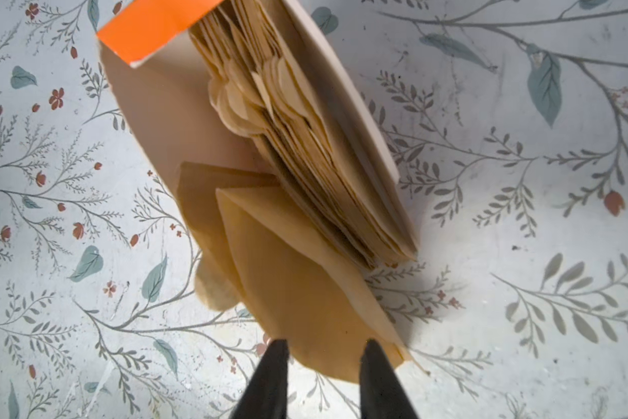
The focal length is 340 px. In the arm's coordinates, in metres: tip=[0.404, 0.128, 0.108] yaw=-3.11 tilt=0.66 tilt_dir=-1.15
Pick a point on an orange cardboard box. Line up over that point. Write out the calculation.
Orange cardboard box: at (171, 6)
Where the gripper would land: (372, 286)
Gap right in the picture ≈ -0.043 m
Gap up in the picture ≈ 0.096 m
Picture right, in the arm's axes = (cos(yaw), sin(yaw)) = (cos(-3.11), sin(-3.11)) = (-1.000, -0.032)
Picture up, in the arm's axes = (-sin(yaw), cos(yaw)) = (0.032, -1.000)
Move = gap right · picture right + gap up · picture up = -0.043 · (-1.000, -0.032) + 0.096 · (0.032, -1.000) = (0.046, -0.095) m
New position = tip + move = (0.404, 0.128) + (0.046, -0.095) = (0.450, 0.033) m
Distance to move = √(0.046² + (-0.095)²) = 0.106 m
Lined up before moving (within 0.02 m)? 0.106 ≥ 0.02, so no
